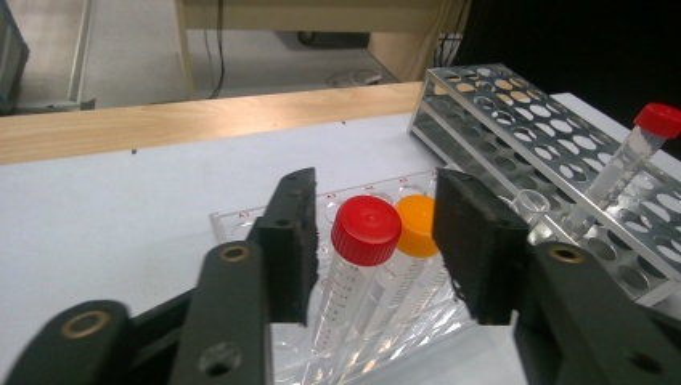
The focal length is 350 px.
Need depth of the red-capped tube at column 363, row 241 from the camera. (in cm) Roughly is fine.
10
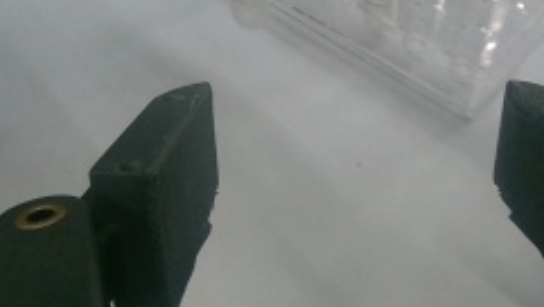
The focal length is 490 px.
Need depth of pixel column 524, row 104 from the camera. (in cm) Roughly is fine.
9
